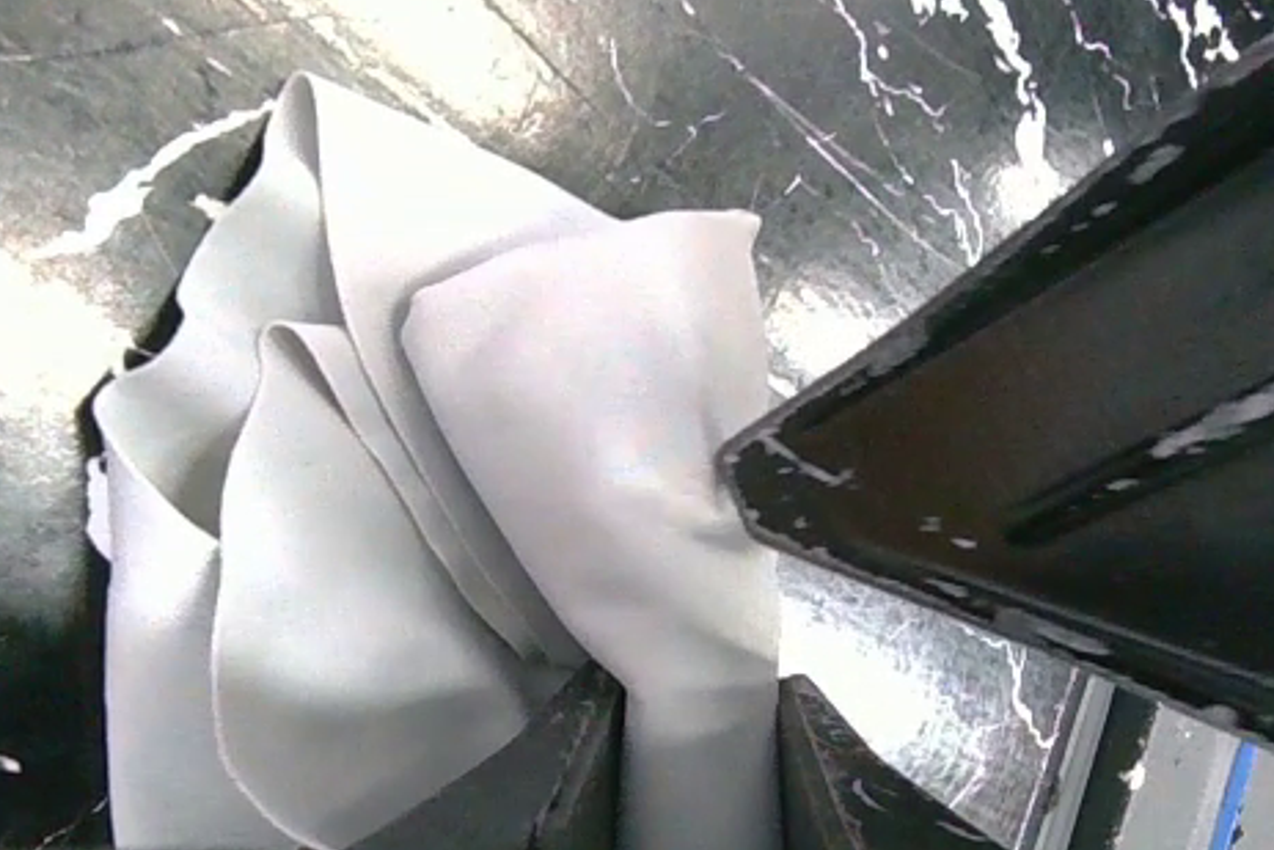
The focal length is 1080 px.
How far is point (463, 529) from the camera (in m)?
0.132
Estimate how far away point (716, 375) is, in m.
0.136
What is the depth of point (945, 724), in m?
0.216
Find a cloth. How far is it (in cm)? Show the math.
Location: (411, 460)
Opposite edges: (111, 542), (741, 530)
Span in the image = √((741 − 111)² + (542 − 530)²) = 630 px
Actual span ≈ 6.9 cm
Depth = focal length × actual span / span in the image = 1080 × 6.9 / 630 = 11.8 cm
